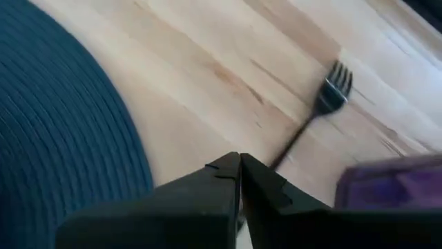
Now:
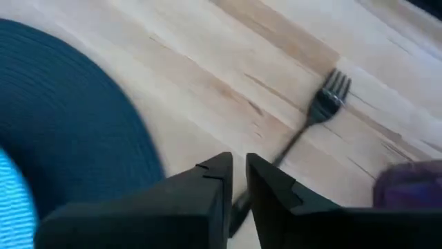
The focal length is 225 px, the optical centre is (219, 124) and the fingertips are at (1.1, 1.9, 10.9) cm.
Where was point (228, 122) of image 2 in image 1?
[226, 109]
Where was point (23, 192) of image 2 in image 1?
out of view
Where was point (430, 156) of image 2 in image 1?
[419, 153]
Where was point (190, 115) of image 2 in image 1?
[182, 99]
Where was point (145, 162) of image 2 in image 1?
[125, 153]
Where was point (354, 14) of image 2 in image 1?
[355, 6]
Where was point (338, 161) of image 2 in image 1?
[340, 158]
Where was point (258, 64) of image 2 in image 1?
[259, 47]
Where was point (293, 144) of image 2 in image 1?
[297, 138]
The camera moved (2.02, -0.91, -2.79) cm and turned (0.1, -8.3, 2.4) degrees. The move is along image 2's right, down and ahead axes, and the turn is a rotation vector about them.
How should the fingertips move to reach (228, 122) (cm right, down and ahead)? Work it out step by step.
Match in image 1: (226, 109)
Lens distortion: small
Corrected for the turn = (226, 109) rotated by (-0.1, 8.3, -2.4) degrees = (258, 108)
Disparity in x = 258 − 228 = 30 px
Pixels from centre = 258 − 219 = 39 px
Depth = (focal length × move right − pixels from centre × move ahead) ÷ disparity = (225 × 2.02 − 39 × (-2.79)) ÷ 30 = (454.5 − (-108.81)) ÷ 30 = 563.31 ÷ 30 = 18.8 cm
Right of the camera = (x − centre x) × depth ÷ focal length = (228 − 219) × 18.8 ÷ 225 = 0.8 cm
Down from the camera = (y − centre y) × depth ÷ focal length = (122 − 124) × 18.8 ÷ 225 = -0.2 cm
Offset = (right, down, depth) − fingertips = (0.8, -0.2, 18.8) − (1.1, 1.9, 10.9) = (-0.3, -2.1, 7.9) cm
Between the fingers? no
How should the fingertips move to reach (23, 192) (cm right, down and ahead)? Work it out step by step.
Match in image 1: out of view, so can't triangulate
Depth by eye ≈ 14.4 cm
Right of the camera ≈ -12.7 cm
Down from the camera ≈ 4.4 cm
Offset = (right, down, depth) − fingertips = (-12.7, 4.4, 14.4) − (1.1, 1.9, 10.9) = (-13.8, 2.5, 3.5) cm
Between the fingers? no
